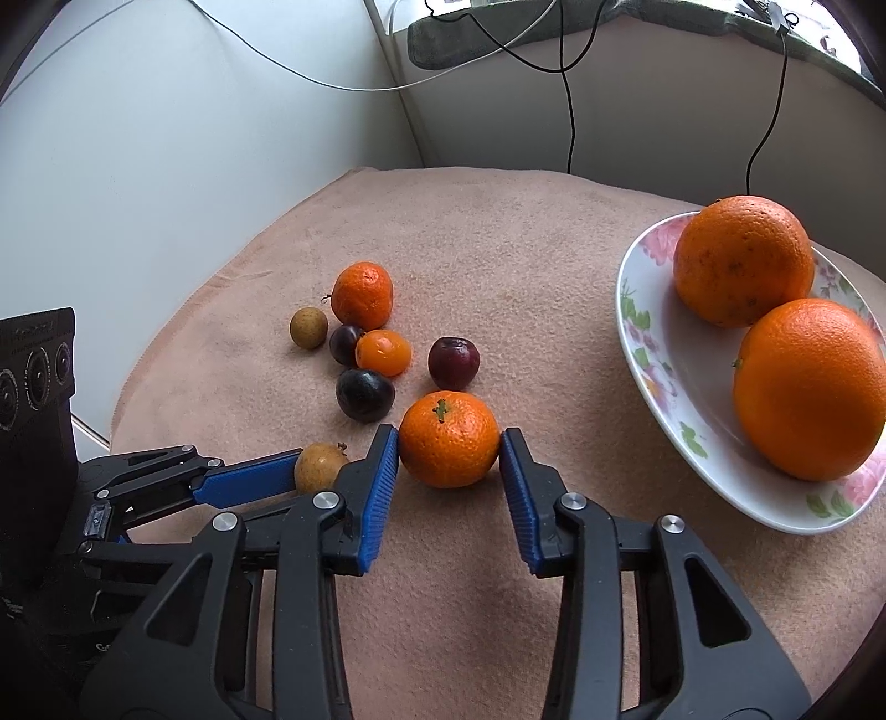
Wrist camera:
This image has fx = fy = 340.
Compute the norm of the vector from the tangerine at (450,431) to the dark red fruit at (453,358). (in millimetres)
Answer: 47
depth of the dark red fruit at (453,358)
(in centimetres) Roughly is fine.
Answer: 15
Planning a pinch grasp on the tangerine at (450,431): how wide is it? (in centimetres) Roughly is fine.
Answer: 3
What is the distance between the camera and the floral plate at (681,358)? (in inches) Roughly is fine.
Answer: 5
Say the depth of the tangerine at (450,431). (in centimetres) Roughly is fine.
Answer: 11
